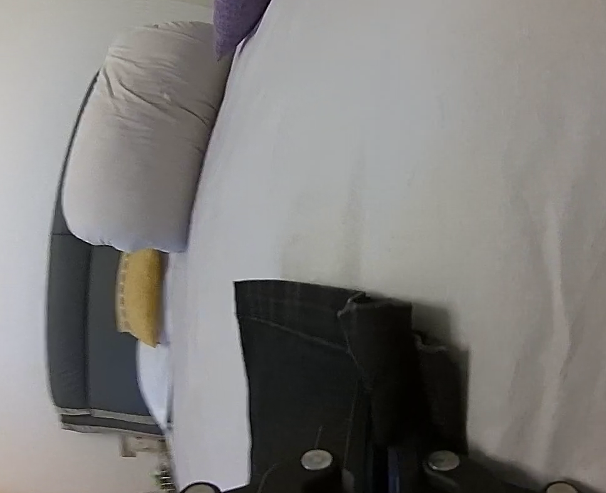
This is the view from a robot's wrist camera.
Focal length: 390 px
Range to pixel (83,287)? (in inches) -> 77.8 in
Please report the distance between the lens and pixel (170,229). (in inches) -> 37.9 in
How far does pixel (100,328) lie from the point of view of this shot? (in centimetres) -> 198.1 cm
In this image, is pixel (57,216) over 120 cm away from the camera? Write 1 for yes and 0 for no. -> 1
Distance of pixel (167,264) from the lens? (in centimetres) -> 161.3 cm
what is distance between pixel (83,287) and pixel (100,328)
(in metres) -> 0.251 m
